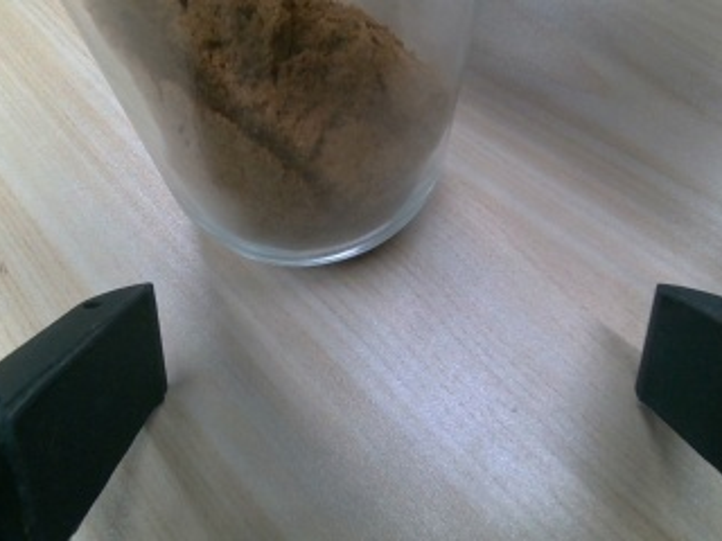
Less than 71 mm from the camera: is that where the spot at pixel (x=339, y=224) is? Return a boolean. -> false
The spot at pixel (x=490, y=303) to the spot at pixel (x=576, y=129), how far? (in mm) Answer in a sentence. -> The distance separating the spot at pixel (x=490, y=303) and the spot at pixel (x=576, y=129) is roughly 72 mm.
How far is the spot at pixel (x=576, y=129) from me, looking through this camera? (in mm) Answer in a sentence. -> From the lens, the spot at pixel (x=576, y=129) is about 161 mm away.
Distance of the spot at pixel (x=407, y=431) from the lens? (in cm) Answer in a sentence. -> From the viewpoint of this photo, the spot at pixel (x=407, y=431) is 11.7 cm away.
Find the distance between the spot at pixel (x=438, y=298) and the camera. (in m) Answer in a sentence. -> From where the picture was taken, the spot at pixel (x=438, y=298) is about 0.133 m away.
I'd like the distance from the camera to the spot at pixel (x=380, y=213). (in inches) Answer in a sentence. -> Measured from the camera, the spot at pixel (x=380, y=213) is 4.7 in away.
